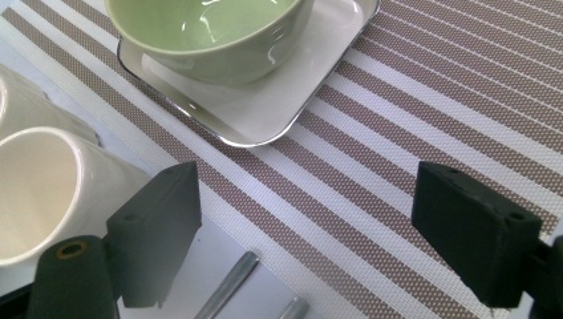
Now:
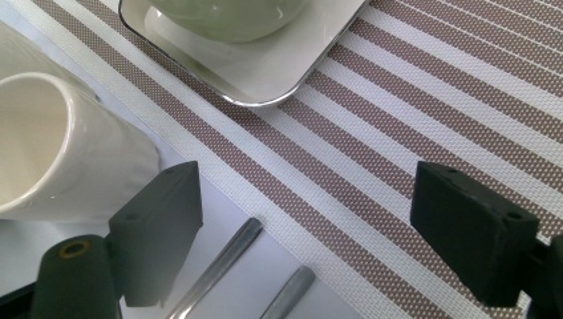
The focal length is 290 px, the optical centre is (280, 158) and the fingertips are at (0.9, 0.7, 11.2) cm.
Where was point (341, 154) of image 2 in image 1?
[330, 189]
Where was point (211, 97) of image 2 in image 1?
[208, 137]
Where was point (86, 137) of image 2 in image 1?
[94, 186]
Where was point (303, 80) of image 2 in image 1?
[295, 119]
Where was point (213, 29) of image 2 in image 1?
[206, 76]
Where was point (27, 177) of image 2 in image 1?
[39, 233]
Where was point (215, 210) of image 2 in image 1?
[214, 244]
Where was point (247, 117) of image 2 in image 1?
[243, 156]
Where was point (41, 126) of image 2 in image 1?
[52, 185]
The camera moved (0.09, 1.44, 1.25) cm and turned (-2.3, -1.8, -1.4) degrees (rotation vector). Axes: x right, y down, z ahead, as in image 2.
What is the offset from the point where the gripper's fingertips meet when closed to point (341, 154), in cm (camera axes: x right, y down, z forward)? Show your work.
Same point in image 1: (330, 189)
Lens distortion: small
Corrected for the turn = (330, 189) rotated by (2.3, 1.8, 1.4) degrees = (339, 179)
Parallax in y = 179 - 154 = 25 px
Pixels from centre = 179 - 158 = 21 px
Depth = (focal length * move down - pixels from centre * move ahead) / parallax = (290 * 1.44 - 21 * 1.25) / 25 = (417.6 - 26.25) / 25 = 391.35 / 25 = 15.7 cm
Right of the camera = (x - centre x) * depth / focal length = (341 - 280) * 15.7 / 290 = 3.3 cm
Down from the camera = (y - centre y) * depth / focal length = (154 - 158) * 15.7 / 290 = -0.2 cm
Offset = (right, down, depth) - fingertips = (3.3, -0.2, 15.7) - (0.9, 0.7, 11.2) = (2.4, -0.9, 4.5) cm
Is that point where the fingertips would close? no
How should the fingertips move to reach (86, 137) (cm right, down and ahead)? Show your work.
Same point in image 1: (94, 186)
Lens distortion: small
Corrected for the turn = (94, 186) rotated by (2.3, 1.8, 1.4) degrees = (107, 170)
Parallax in y = 170 - 137 = 33 px
Pixels from centre = 170 - 158 = 12 px
Depth = (focal length * move down - pixels from centre * move ahead) / parallax = (290 * 1.44 - 12 * 1.25) / 33 = (417.6 - 15) / 33 = 402.6 / 33 = 12.2 cm
Right of the camera = (x - centre x) * depth / focal length = (86 - 280) * 12.2 / 290 = -8.2 cm
Down from the camera = (y - centre y) * depth / focal length = (137 - 158) * 12.2 / 290 = -0.9 cm
Offset = (right, down, depth) - fingertips = (-8.2, -0.9, 12.2) - (0.9, 0.7, 11.2) = (-9.1, -1.6, 1.0) cm
Is that point where the fingertips would close? no
